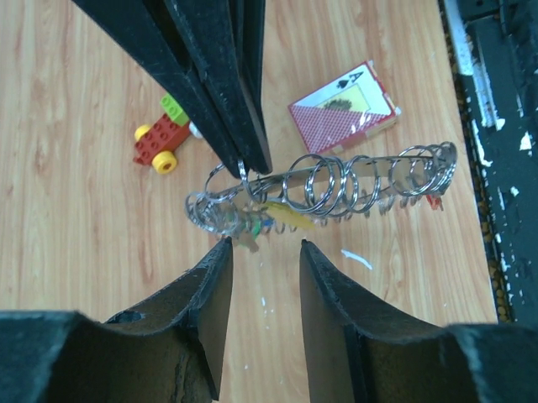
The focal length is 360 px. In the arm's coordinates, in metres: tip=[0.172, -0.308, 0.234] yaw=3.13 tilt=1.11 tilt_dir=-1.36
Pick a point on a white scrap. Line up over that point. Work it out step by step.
White scrap: pixel (348, 253)
Going straight down, the gripper lands at: (359, 259)
Offset right in the image ≈ -0.010 m
Offset up in the image ≈ 0.005 m
Image right, in the arm's axes = (cos(yaw), sin(yaw)) = (cos(3.13), sin(3.13)) = (-1.000, 0.012)
Image up, in the arm's axes = (-sin(yaw), cos(yaw)) = (-0.012, -1.000)
Move = offset right × image right + offset up × image up = -0.010 × (-1.000, 0.012) + 0.005 × (-0.012, -1.000) = (0.010, -0.005) m
Target = tip + move = (0.172, -0.308) + (0.010, -0.005) = (0.182, -0.313) m
Length of the move = √(0.010² + (-0.005)²) = 0.011 m
Lined up to begin with (within 0.02 m)? 0.011 < 0.02, so yes
